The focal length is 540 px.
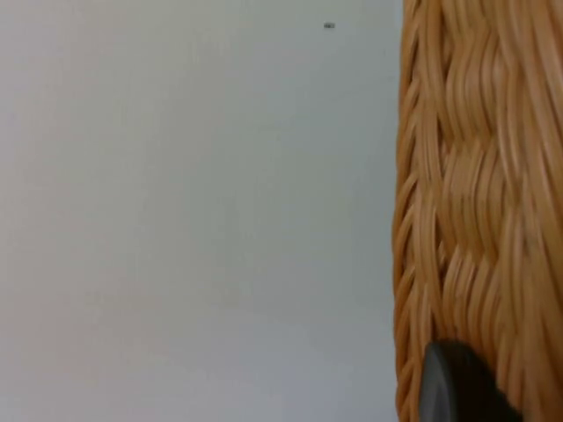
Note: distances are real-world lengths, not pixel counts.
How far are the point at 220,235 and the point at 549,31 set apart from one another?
0.694ft

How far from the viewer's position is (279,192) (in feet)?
0.967

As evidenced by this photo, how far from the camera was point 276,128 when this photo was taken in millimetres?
296

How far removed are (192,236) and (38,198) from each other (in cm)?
7.2

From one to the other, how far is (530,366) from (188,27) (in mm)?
244

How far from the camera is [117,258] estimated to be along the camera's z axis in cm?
25.9

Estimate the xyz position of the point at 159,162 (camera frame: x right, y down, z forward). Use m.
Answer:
(-0.062, -0.029, 0.268)

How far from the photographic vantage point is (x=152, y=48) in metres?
0.269

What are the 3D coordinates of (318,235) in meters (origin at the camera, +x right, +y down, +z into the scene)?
(0.019, 0.008, 0.304)

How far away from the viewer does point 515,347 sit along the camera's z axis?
8.8 centimetres

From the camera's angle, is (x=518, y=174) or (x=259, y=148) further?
(x=259, y=148)

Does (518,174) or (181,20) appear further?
(181,20)

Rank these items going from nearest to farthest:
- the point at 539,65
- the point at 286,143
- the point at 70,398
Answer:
the point at 539,65 → the point at 70,398 → the point at 286,143

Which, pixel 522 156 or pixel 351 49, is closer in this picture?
pixel 522 156

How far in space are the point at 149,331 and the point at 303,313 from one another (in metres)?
0.084

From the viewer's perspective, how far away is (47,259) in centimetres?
24.6

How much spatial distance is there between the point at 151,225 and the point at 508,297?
0.204m

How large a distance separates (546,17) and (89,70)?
22.1cm

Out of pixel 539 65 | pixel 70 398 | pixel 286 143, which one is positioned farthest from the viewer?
pixel 286 143

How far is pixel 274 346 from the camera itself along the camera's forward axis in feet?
0.956

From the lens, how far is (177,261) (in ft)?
0.887

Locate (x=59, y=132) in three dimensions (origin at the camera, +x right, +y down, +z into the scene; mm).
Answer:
(-104, -41, 250)

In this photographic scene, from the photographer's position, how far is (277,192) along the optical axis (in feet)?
0.966
